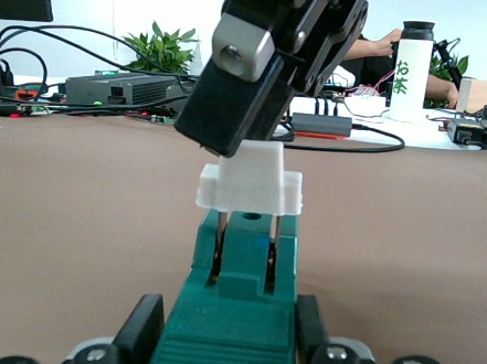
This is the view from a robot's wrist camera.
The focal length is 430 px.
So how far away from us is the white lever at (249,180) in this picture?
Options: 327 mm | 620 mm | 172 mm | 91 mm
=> 172 mm
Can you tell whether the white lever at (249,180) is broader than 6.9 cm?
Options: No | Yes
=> No
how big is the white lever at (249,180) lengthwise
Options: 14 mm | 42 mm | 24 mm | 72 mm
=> 42 mm
